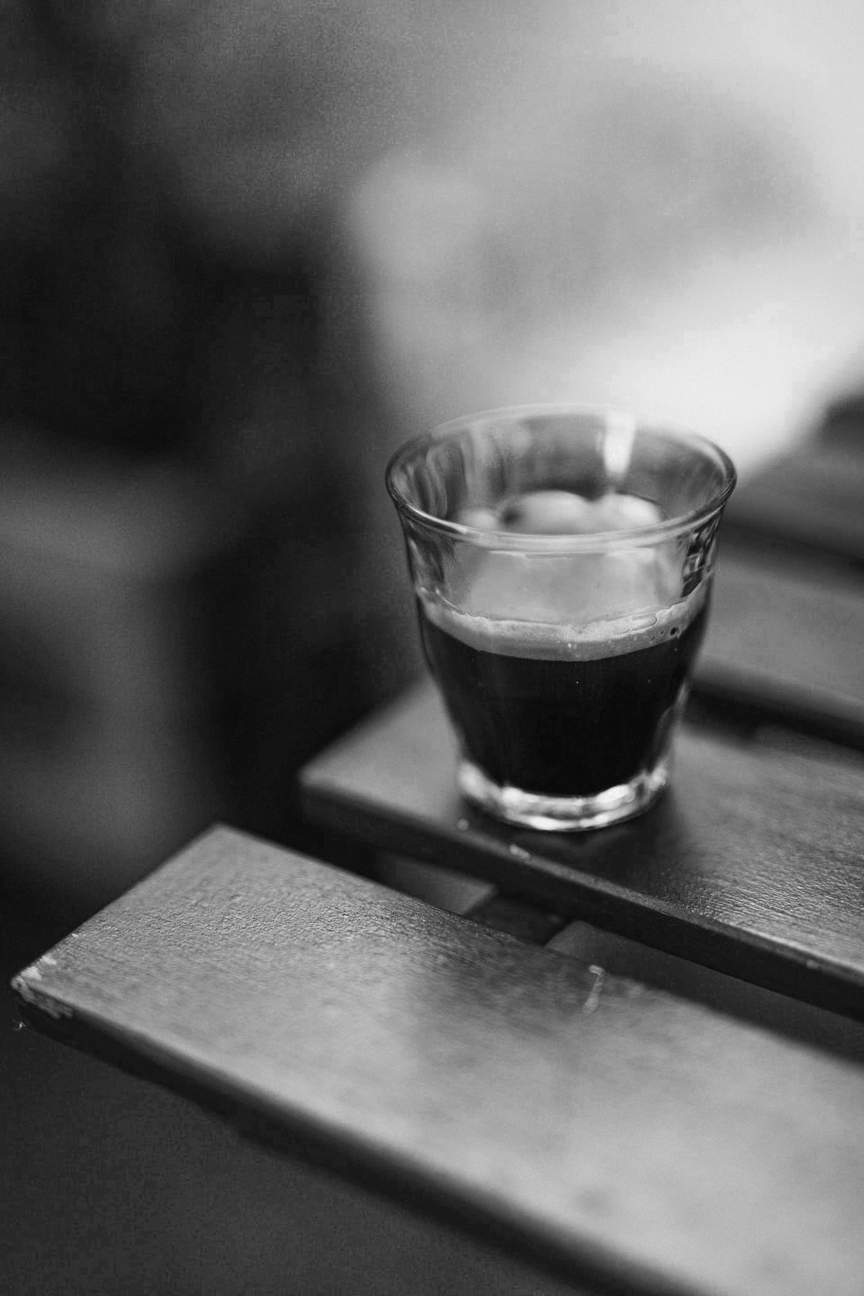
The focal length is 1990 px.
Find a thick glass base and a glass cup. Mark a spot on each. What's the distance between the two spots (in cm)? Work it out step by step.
Thick glass base: pixel (565, 805), depth ≈ 38.0 cm
Glass cup: pixel (562, 601), depth ≈ 36.3 cm
Difference across the image ≈ 3.8 cm
Depth difference = 38.0 - 36.3 = 1.7 cm
Straight-line distance = sqrt(difference across the image^2 + depth difference^2) = sqrt(3.8^2 + 1.7^2) = 4.2 cm
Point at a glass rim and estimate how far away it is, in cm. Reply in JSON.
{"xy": [561, 539], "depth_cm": 34.9}
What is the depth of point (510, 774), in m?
0.381
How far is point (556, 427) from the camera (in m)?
0.408
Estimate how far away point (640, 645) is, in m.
0.365
